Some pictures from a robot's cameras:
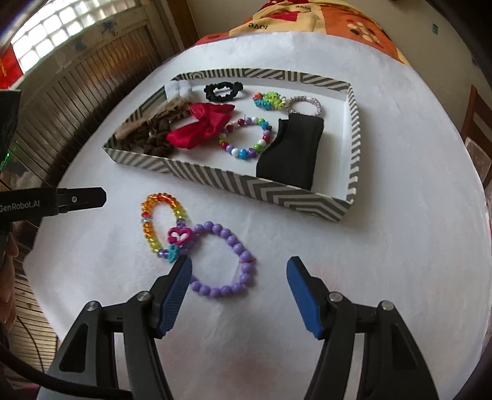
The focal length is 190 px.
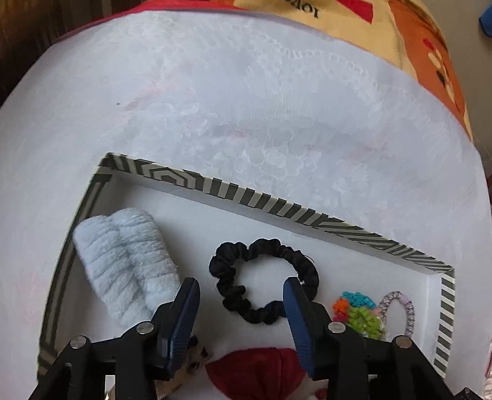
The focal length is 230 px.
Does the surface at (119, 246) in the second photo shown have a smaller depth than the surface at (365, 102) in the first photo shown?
yes
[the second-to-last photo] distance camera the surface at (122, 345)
about 0.131 metres
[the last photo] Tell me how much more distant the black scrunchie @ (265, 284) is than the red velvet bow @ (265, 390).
about 0.046 metres
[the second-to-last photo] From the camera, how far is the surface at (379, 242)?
about 0.137 metres
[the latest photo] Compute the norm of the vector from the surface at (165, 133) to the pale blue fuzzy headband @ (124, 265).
about 0.119 metres
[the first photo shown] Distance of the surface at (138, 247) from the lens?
about 0.179 metres
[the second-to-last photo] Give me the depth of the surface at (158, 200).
about 0.197 metres
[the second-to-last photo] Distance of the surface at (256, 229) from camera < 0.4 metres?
yes
